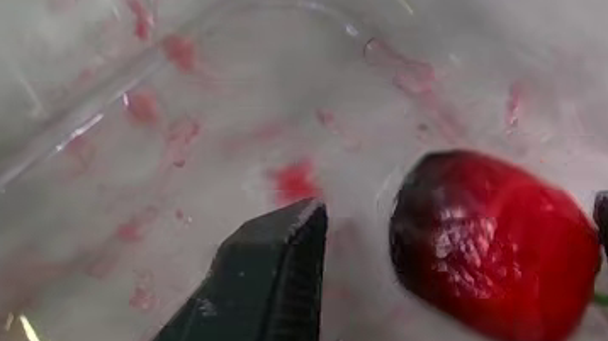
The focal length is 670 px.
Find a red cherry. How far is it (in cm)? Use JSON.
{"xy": [493, 246], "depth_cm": 9.4}
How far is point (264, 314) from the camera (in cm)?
7.2
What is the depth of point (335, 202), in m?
0.108
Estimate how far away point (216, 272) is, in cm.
8.6
